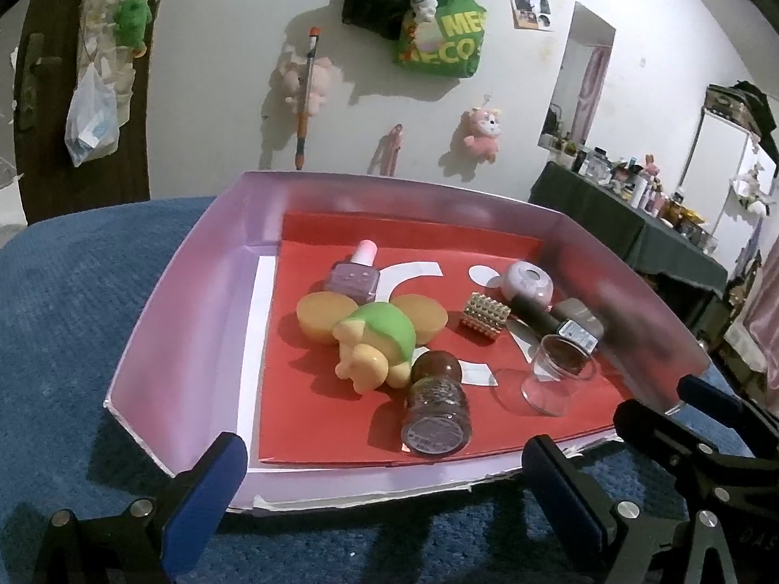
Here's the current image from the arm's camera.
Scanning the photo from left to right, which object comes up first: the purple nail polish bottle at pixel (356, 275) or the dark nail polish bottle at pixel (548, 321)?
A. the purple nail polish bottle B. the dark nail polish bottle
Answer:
A
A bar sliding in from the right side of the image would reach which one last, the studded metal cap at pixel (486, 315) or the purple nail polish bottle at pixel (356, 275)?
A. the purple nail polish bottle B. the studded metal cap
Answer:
A
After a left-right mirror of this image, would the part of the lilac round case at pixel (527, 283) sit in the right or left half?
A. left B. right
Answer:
A
